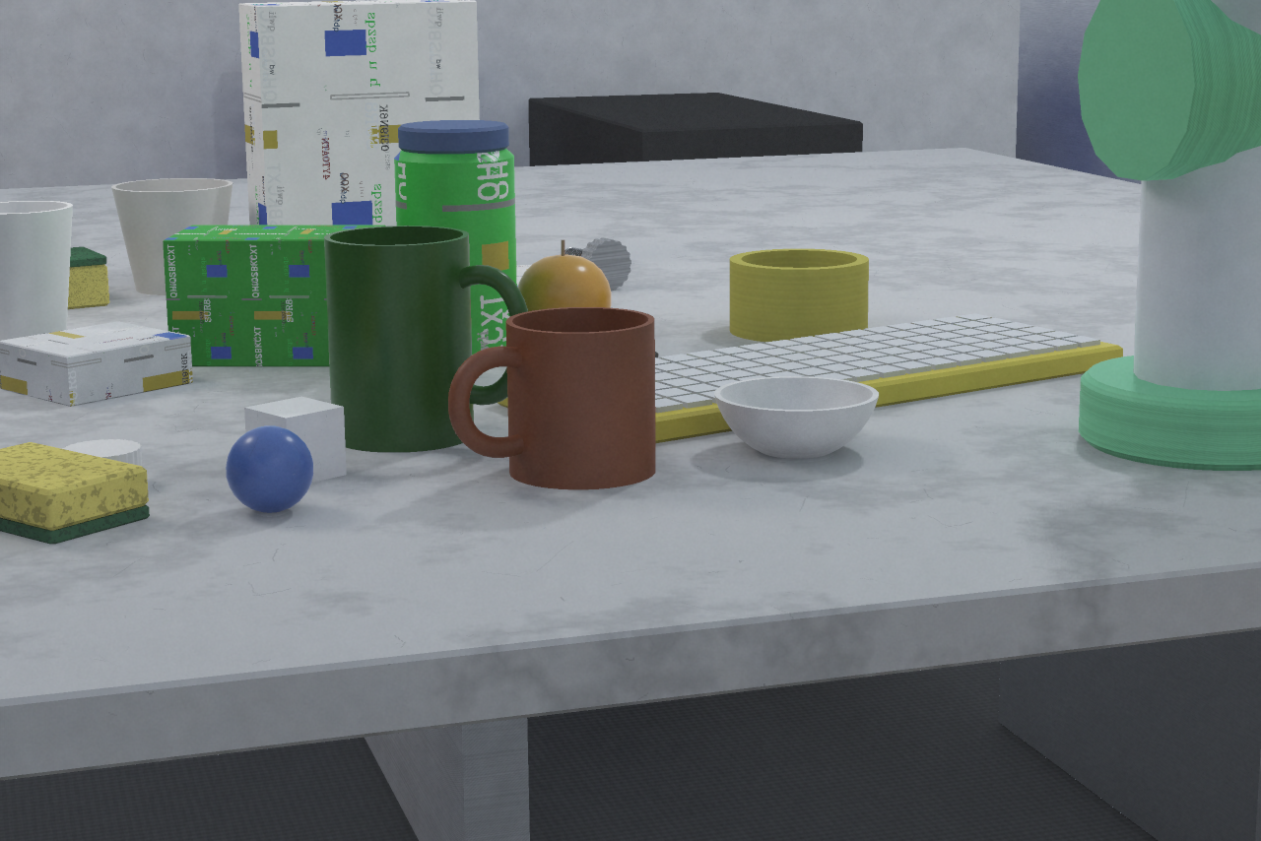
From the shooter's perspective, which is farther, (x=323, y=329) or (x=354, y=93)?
(x=354, y=93)

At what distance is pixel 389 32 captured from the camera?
5.218ft

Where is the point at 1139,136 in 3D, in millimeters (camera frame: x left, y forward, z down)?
(-247, 1044, -138)

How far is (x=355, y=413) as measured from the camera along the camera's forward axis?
1101 mm

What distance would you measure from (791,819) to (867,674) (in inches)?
84.73

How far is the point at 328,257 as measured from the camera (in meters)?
1.098

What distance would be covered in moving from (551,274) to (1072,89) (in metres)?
1.741

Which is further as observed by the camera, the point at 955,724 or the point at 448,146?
the point at 955,724

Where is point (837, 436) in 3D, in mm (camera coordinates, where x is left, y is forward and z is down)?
(-103, 1065, 8)

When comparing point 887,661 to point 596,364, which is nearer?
point 887,661

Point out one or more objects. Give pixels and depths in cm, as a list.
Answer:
- bowl (796,425): 105.4 cm
- sponge (67,492): 94.1 cm

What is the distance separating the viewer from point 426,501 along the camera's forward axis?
100.5 centimetres

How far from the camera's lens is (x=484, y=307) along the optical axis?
51.84 inches

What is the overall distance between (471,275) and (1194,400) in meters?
0.364

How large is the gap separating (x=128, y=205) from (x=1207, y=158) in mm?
835

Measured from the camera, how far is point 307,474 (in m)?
0.979

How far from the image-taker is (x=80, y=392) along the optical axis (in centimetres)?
121.6

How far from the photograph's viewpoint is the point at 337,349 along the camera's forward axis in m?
1.103
